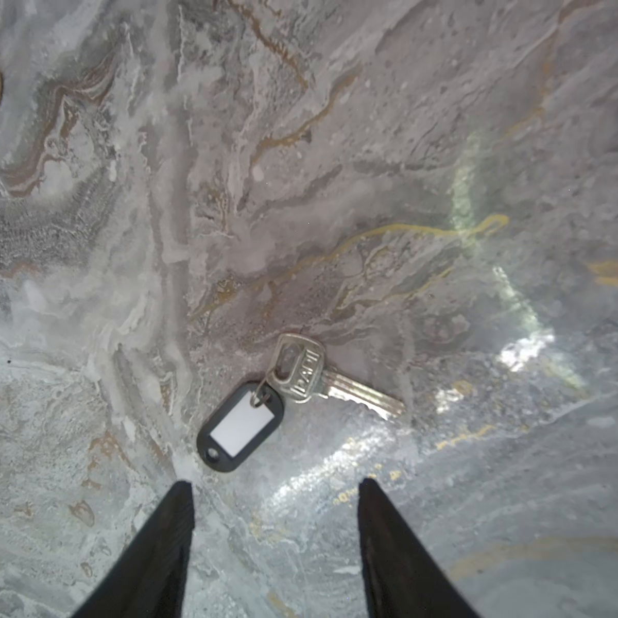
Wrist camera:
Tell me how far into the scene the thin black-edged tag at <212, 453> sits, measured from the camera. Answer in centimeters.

15.4 centimeters

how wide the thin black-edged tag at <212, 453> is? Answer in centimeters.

2.3 centimeters

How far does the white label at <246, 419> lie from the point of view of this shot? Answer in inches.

5.8 inches

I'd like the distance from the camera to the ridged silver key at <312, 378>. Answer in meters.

0.136 meters

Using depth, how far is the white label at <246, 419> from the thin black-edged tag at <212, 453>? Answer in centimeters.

2.4 centimeters

